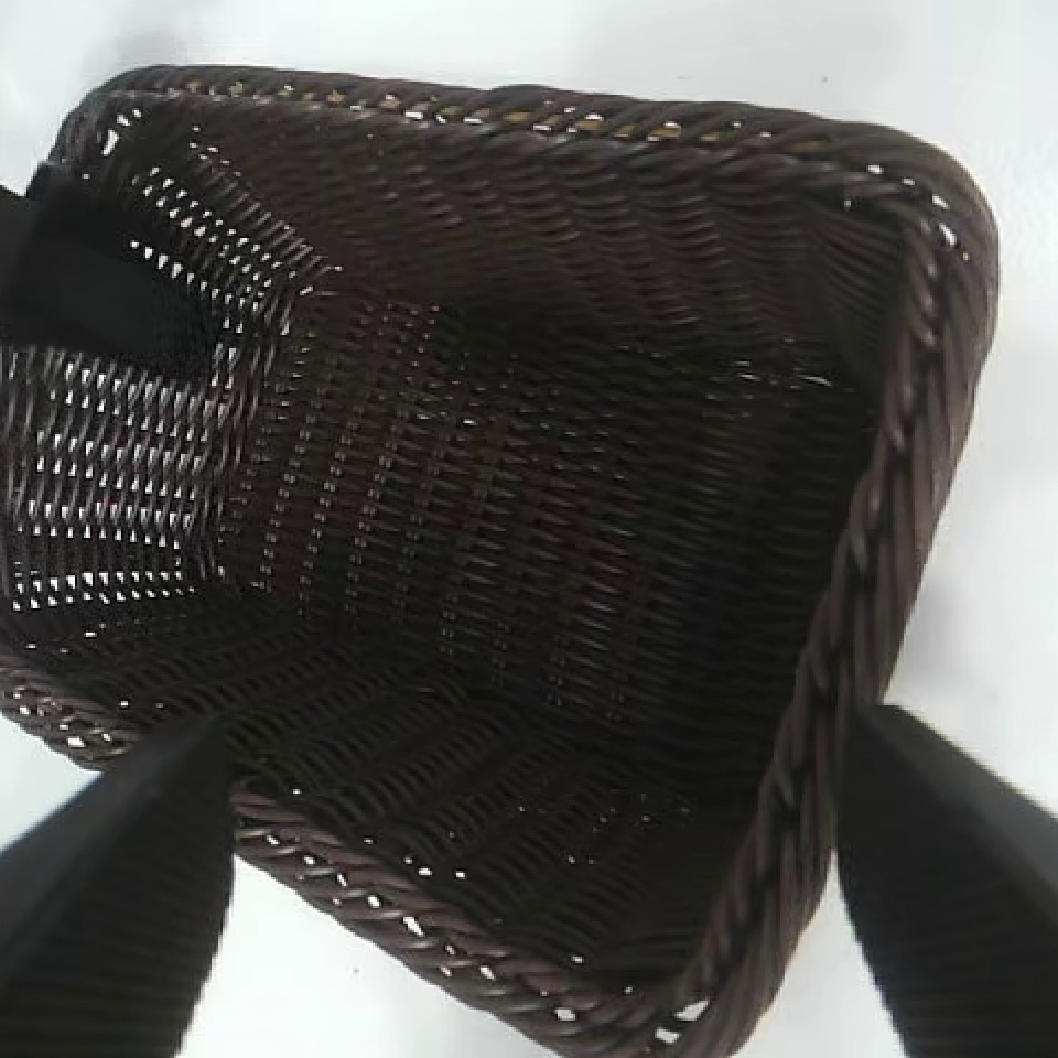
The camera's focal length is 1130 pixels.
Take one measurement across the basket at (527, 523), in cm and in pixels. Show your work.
Physical size ≈ 19.6 cm
Edge pixels: (309, 901), (566, 92)
Size in the image = √((566 - 309)² + (901 - 92)²) = 849 px
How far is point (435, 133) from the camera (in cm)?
29.1
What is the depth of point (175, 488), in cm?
41.3
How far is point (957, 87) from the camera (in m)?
0.352
